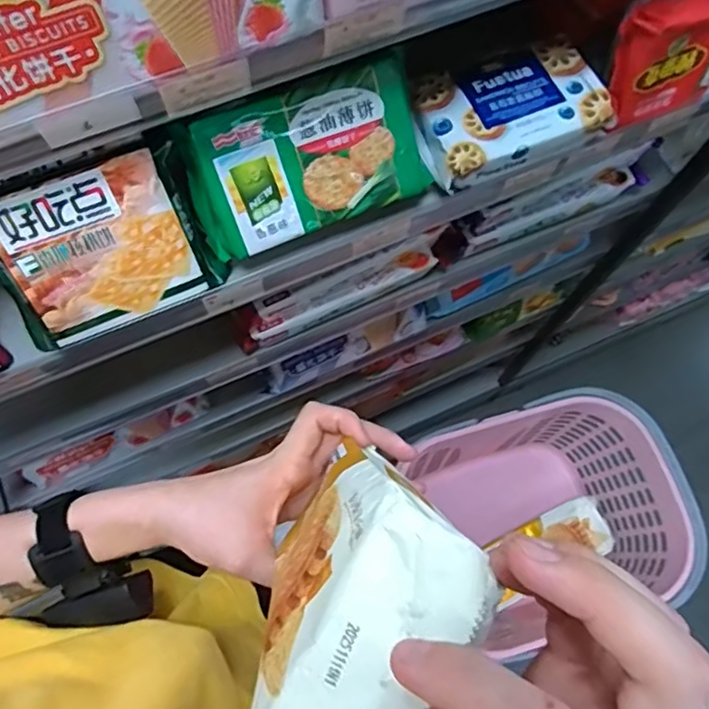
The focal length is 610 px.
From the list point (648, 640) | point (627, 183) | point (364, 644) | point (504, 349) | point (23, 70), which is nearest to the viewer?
point (648, 640)

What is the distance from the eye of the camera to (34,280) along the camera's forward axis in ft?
1.422

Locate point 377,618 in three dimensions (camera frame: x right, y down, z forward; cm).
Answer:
(0.7, 8.3, 19.2)

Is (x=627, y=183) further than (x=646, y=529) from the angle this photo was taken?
No

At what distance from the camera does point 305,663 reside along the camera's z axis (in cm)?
19.4

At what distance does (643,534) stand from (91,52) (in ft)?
3.090

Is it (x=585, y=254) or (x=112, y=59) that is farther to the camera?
(x=585, y=254)

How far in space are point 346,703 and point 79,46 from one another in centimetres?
32.9

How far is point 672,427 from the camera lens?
187.5cm

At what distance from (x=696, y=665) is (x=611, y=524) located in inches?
36.63

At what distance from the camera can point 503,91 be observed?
0.515 meters

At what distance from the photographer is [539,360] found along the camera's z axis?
1.499 meters

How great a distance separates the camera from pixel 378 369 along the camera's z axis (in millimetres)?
1009

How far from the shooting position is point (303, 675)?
0.632 feet

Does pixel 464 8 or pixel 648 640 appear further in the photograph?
pixel 464 8

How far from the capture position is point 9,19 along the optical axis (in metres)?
0.296

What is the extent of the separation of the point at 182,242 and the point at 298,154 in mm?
109

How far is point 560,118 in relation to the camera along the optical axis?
0.506m

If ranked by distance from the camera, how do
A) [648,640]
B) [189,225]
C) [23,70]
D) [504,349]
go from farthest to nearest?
[504,349], [189,225], [23,70], [648,640]

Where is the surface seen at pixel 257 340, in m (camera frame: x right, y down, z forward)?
(-0.101, -0.015, 0.643)

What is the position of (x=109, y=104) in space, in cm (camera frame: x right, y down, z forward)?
(-14.1, -14.3, 35.2)

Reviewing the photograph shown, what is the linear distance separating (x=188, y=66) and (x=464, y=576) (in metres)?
0.313

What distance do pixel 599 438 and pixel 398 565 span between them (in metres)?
0.868
